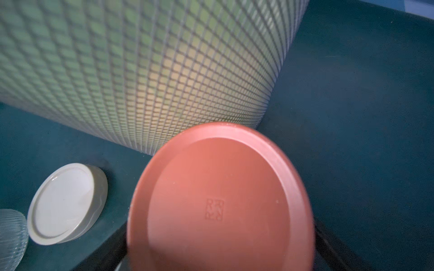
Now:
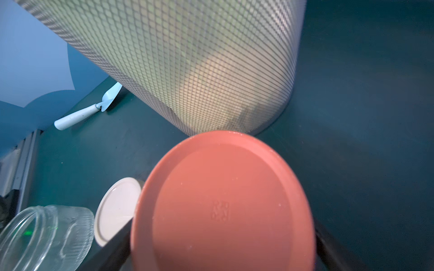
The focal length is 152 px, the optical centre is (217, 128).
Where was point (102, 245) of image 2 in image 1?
[44, 244]
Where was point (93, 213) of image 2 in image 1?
[24, 212]
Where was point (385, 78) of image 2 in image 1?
[318, 58]
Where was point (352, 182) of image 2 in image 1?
[296, 141]
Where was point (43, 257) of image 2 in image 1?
out of view
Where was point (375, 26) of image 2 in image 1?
[312, 14]
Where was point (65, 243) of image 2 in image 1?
out of view
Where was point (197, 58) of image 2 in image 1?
moved
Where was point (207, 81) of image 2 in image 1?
moved
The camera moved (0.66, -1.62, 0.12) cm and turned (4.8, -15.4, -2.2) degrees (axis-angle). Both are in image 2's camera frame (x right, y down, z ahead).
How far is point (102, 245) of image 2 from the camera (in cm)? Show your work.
In image 1: (44, 244)
Lens distortion: small, but non-square pixels can throw off triangulation
Estimated depth ~ 19.0 cm
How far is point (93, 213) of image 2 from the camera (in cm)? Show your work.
In image 1: (24, 212)
Lens distortion: small, but non-square pixels can throw off triangulation
Estimated depth ~ 24.5 cm
